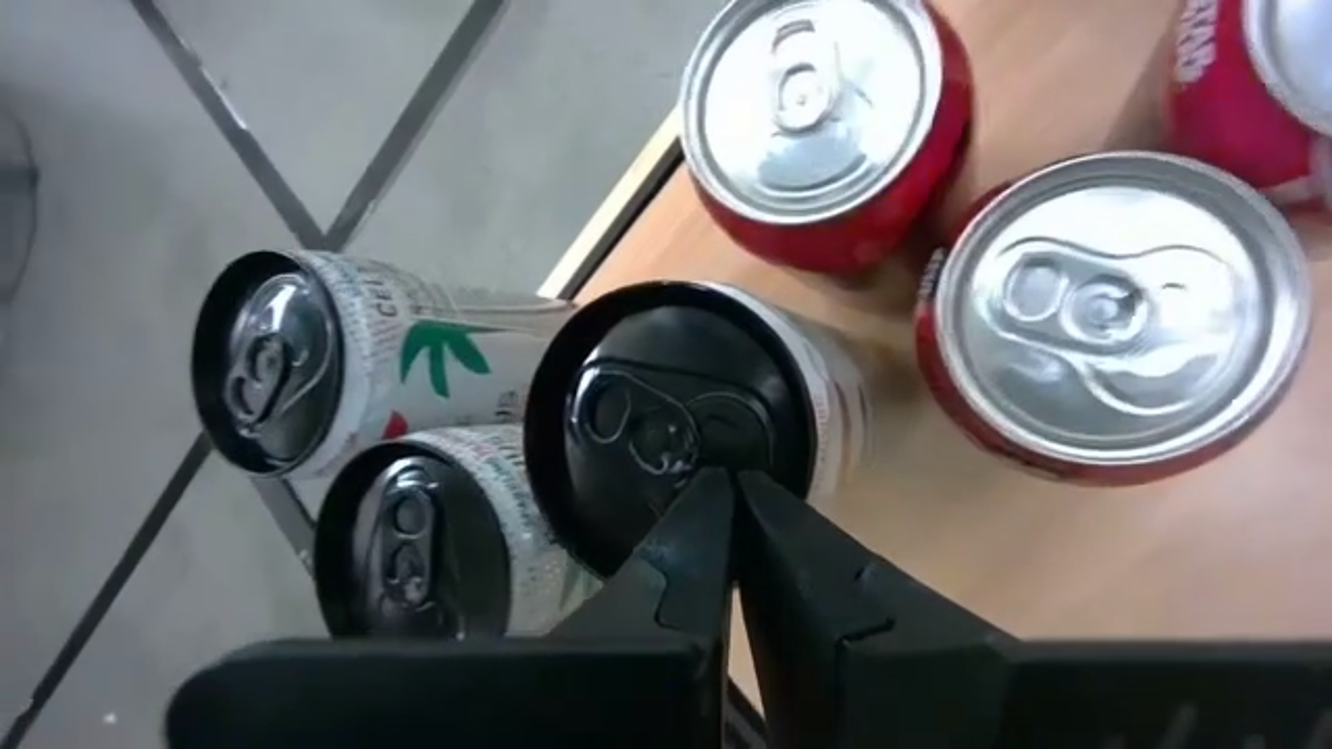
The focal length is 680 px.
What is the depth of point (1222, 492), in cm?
24.0
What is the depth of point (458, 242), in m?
1.453
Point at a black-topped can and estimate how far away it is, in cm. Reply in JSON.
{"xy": [692, 381], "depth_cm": 11.5}
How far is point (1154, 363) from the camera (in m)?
0.110
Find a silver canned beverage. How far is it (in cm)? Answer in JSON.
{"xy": [1116, 298], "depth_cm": 11.3}
